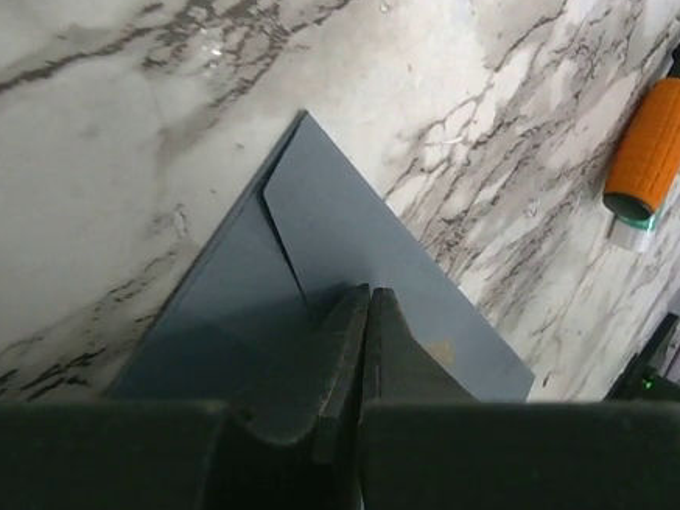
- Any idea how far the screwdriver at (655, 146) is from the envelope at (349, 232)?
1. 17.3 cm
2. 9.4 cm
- 1
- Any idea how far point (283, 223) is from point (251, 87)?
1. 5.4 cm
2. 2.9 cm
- 2
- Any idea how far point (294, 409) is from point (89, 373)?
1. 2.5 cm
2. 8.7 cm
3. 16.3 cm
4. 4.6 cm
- 4
